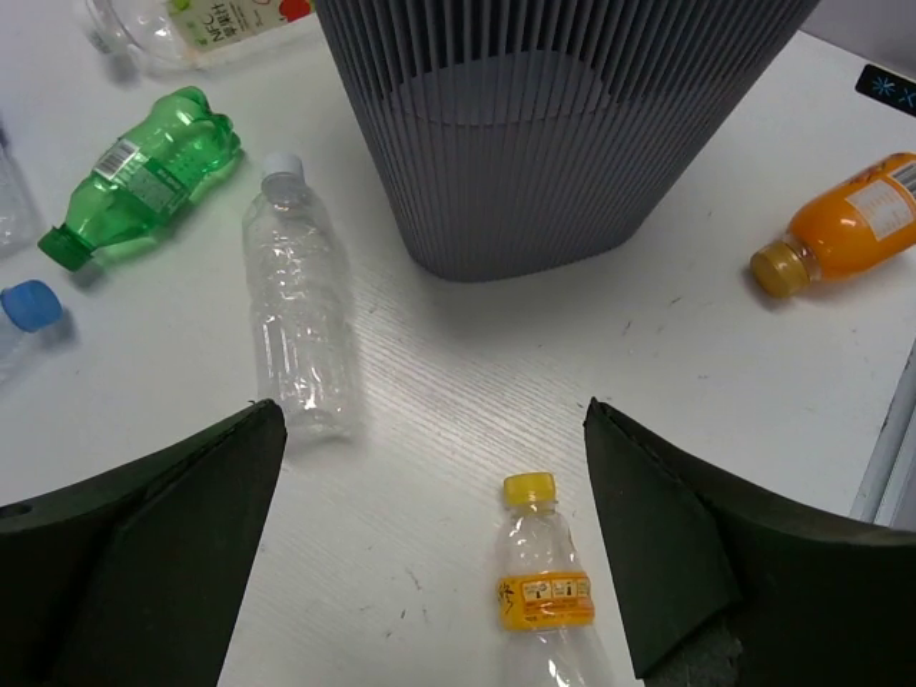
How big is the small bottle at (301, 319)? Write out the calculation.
True span: about 20.8 cm
Edges: (283, 154), (315, 438)
Span in the image = sqrt((315 - 283)^2 + (438 - 154)^2) = 286 px
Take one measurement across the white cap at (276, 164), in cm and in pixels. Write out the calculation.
True span: about 2.8 cm
Edges: (262, 163), (302, 166)
Span in the image = sqrt((302 - 262)^2 + (166 - 163)^2) = 40 px
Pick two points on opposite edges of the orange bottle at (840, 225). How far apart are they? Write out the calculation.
True span: about 5.8 cm
Edges: (823, 194), (864, 269)
Span in the image = sqrt((864 - 823)^2 + (269 - 194)^2) = 85 px
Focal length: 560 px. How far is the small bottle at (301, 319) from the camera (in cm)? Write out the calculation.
Depth = focal length * true span / span in the image = 560 * 20.8 / 286 = 40.7 cm
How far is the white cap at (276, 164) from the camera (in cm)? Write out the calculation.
Depth = focal length * true span / span in the image = 560 * 2.8 / 40 = 39.2 cm
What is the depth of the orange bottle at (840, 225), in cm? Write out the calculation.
Depth = focal length * true span / span in the image = 560 * 5.8 / 85 = 38.2 cm
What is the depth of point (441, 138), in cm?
24.6
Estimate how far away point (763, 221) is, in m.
0.43
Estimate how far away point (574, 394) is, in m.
0.40
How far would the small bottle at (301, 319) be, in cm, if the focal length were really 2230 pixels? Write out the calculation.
Depth = focal length * true span / span in the image = 2230 * 20.8 / 286 = 162.2 cm
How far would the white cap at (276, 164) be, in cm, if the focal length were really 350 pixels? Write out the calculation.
Depth = focal length * true span / span in the image = 350 * 2.8 / 40 = 24.5 cm
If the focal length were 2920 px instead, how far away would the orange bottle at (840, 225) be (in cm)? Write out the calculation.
Depth = focal length * true span / span in the image = 2920 * 5.8 / 85 = 199.2 cm
